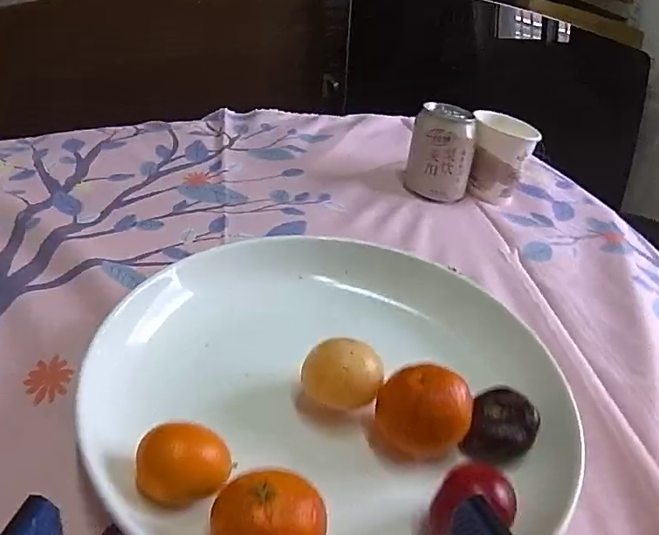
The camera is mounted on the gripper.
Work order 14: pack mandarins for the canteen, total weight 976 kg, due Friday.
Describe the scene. A large white plate holding several round fruits in orange, pale yellow, red and dark purple sits on a table. The table is covered with a pink cloth printed with branches, leaves and flowers. A drink can and a paper cup stand behind the plate.
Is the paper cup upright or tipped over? The paper cup is standing upright.
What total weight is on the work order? The work order lists a total weight of 976 kg.
What is the depth value of the dark purple fruit at column 501, row 425? Roughly 0.255 metres
How much distance separates the camera from the pale yellow fruit at column 342, row 373? Roughly 0.256 metres
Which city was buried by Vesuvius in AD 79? Pompeii
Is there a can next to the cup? Yes, right beside it.
